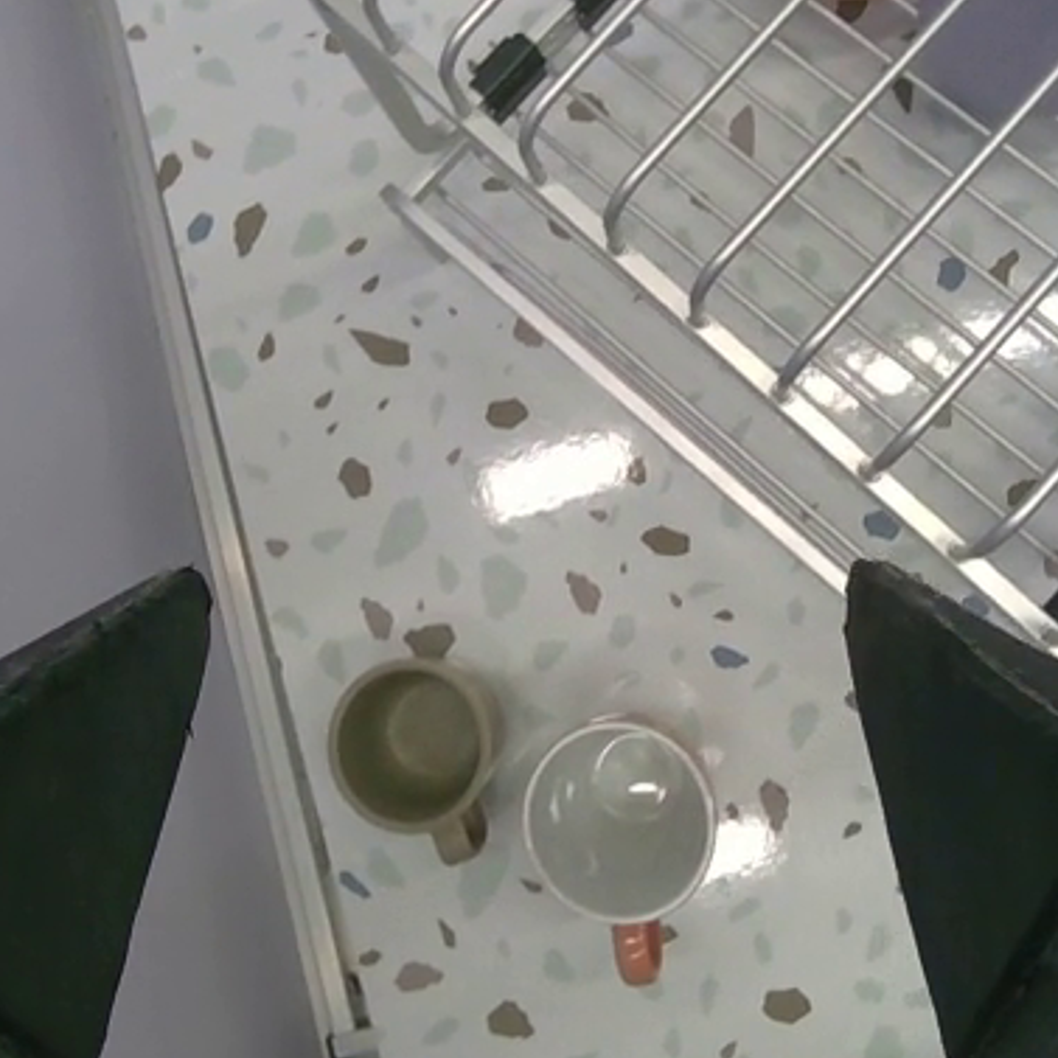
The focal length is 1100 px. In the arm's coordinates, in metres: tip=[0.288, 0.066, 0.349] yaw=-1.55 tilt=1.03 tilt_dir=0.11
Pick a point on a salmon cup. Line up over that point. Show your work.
Salmon cup: at (621, 818)
Spot straight below the gripper: (679, 592)
Gap right in the picture ≈ -0.026 m
Gap up in the picture ≈ -0.094 m
Picture right, in the arm's axes = (cos(yaw), sin(yaw)) = (cos(-1.55), sin(-1.55)) = (0.021, -1.000)
Picture up, in the arm's axes = (-sin(yaw), cos(yaw)) = (1.000, 0.021)
Move = gap right · picture right + gap up · picture up = -0.026 · (0.021, -1.000) + (-0.094) · (1.000, 0.021) = (-0.095, 0.024) m
Goal = tip + move = (0.288, 0.066) + (-0.095, 0.024) = (0.193, 0.090) m
Distance to move = √((-0.095)² + 0.024²) = 0.098 m
Lined up already (within 0.02 m)? 0.098 ≥ 0.02, so no
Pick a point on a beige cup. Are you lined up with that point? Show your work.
Beige cup: at (408, 742)
Spot straight below the gripper: (679, 592)
Gap right in the picture ≈ -0.118 m
Gap up in the picture ≈ -0.065 m
Picture right, in the arm's axes = (cos(yaw), sin(yaw)) = (cos(-1.55), sin(-1.55)) = (0.021, -1.000)
Picture up, in the arm's axes = (-sin(yaw), cos(yaw)) = (1.000, 0.021)
Move = gap right · picture right + gap up · picture up = -0.118 · (0.021, -1.000) + (-0.065) · (1.000, 0.021) = (-0.067, 0.117) m
Goal = tip + move = (0.288, 0.066) + (-0.067, 0.117) = (0.221, 0.183) m
Distance to move = √((-0.067)² + 0.117²) = 0.135 m
Lined up (within 0.02 m)? 0.135 ≥ 0.02, so no
